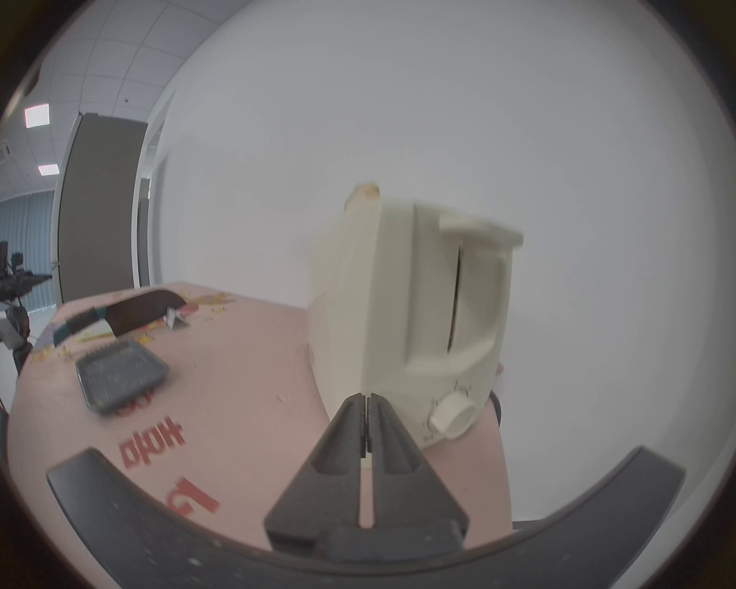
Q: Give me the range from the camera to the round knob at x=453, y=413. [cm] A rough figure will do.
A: 10 centimeters.
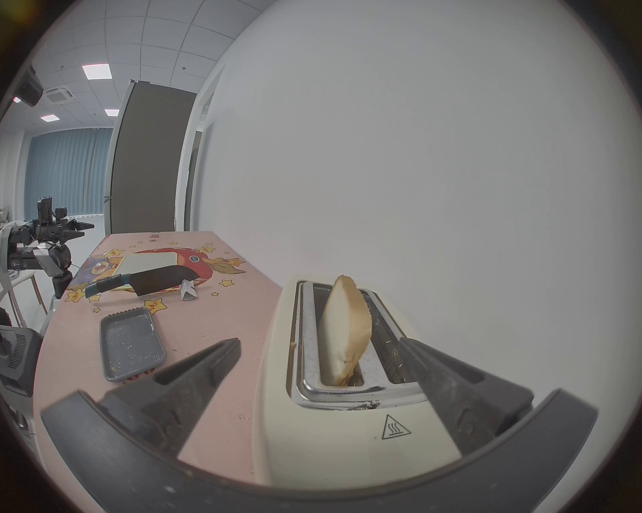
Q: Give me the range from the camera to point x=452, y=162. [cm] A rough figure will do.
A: 21 centimeters.
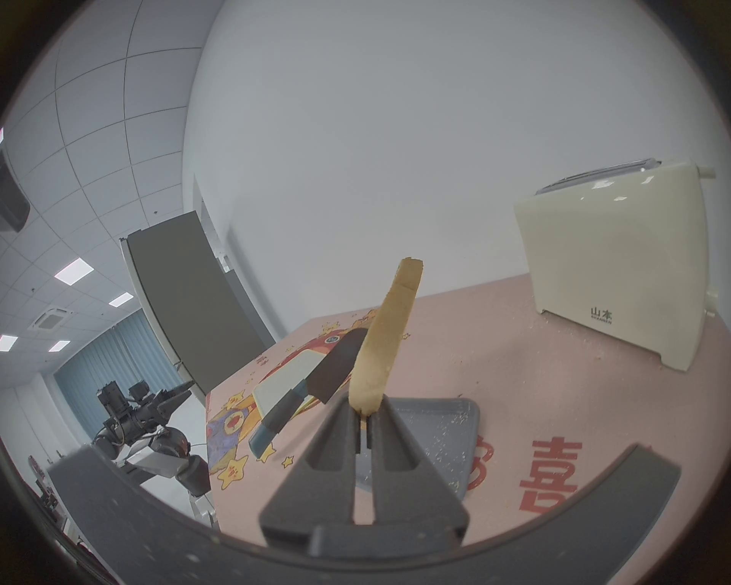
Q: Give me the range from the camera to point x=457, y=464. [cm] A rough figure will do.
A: 12 centimeters.
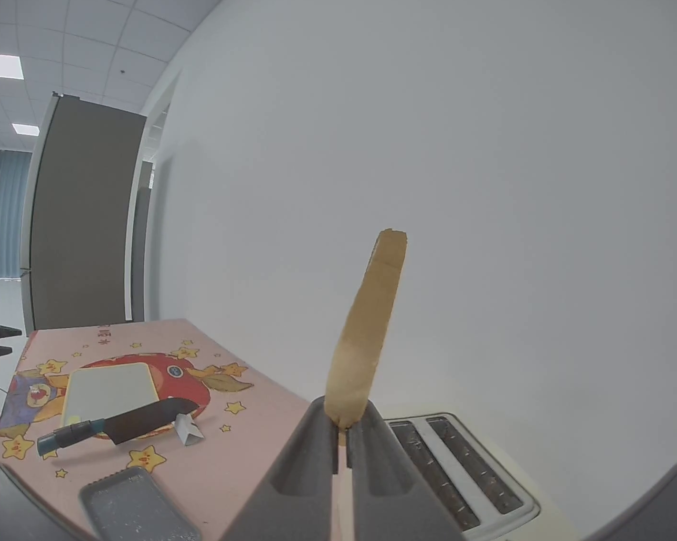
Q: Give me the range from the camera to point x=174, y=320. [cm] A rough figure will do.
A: 87 centimeters.
